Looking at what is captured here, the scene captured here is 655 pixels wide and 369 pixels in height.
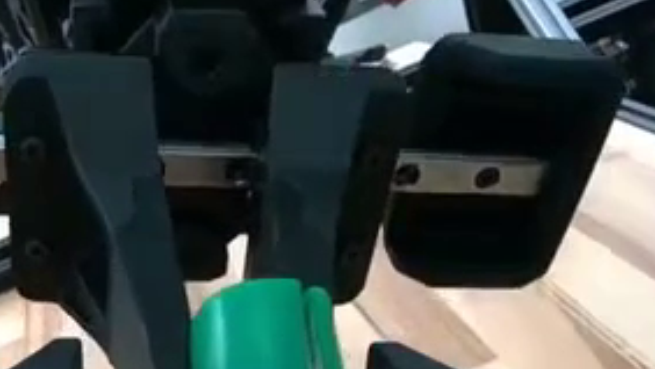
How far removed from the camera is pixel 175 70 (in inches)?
6.83

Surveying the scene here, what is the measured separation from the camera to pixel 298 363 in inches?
4.00

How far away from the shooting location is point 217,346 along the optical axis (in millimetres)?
101

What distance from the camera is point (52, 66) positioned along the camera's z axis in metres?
0.143

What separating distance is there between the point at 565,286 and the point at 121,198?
34.5 centimetres

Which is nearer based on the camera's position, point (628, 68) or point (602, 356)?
point (602, 356)

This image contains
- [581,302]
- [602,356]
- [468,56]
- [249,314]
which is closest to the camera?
[249,314]

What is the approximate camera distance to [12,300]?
59.7 cm

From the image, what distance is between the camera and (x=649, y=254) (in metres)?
0.442

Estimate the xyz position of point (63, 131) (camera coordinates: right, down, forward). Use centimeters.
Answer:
(-5.0, -1.1, 13.9)

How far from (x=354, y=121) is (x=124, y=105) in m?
0.046

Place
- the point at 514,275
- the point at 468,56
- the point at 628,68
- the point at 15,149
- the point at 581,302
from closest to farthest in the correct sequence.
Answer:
the point at 15,149
the point at 468,56
the point at 514,275
the point at 581,302
the point at 628,68

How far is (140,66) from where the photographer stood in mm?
148

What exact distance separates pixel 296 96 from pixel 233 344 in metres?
0.068

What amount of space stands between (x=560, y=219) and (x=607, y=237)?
286 millimetres

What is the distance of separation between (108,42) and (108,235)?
0.066m

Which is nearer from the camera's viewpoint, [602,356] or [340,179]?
[340,179]

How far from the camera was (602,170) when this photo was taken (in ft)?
1.746

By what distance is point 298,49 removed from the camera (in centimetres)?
18.7

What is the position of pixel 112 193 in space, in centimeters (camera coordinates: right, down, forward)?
(-3.9, 0.1, 13.3)

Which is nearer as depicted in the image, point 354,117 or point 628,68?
point 354,117

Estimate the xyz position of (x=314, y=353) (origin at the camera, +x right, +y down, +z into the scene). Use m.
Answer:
(-0.002, 0.023, 0.104)

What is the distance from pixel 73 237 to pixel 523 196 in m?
0.111
